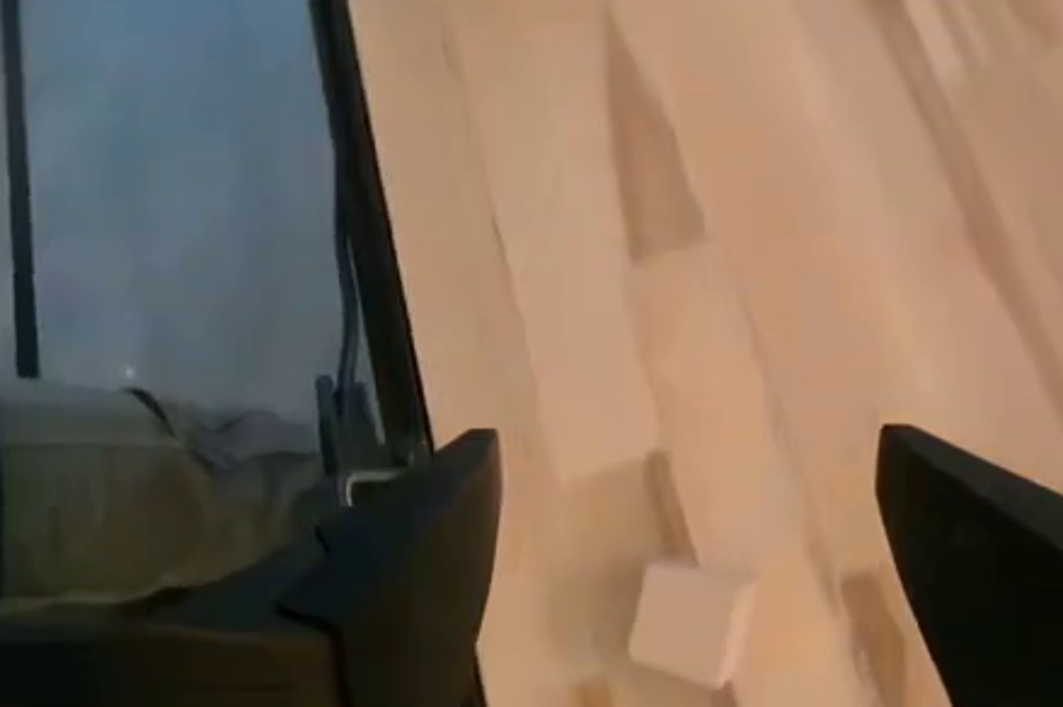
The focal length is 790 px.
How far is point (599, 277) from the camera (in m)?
0.31
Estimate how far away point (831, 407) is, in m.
0.27
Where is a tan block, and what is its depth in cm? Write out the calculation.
Pixel: (691, 618)
Edge pixels: (680, 678), (702, 566)
Size in pixels = sqrt((702 - 680)^2 + (678 - 566)^2) = 114 px
Real size ≈ 3.8 cm
Distance = focal length * real size / size in pixels = 790 * 3.8 / 114 = 26.3 cm
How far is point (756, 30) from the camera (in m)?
0.30
